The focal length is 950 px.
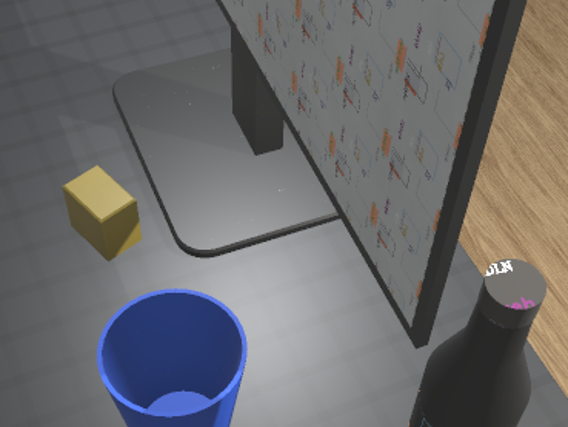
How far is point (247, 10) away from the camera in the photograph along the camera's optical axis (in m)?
0.677

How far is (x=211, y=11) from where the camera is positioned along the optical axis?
939mm

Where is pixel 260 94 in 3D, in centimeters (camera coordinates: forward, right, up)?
(75.3, -1.8, 9.3)

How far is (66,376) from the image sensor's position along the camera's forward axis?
675 mm

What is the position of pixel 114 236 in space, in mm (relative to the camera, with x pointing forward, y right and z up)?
(726, -129, -18)

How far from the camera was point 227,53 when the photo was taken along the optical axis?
2.907ft

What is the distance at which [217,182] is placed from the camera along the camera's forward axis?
30.87 inches

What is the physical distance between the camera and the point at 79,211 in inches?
28.61

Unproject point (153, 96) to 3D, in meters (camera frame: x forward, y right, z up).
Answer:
(0.846, -0.115, 0.103)

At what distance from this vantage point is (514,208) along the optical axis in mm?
2022

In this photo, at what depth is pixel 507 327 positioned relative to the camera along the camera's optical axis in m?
0.457

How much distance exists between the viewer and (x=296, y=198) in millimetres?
776
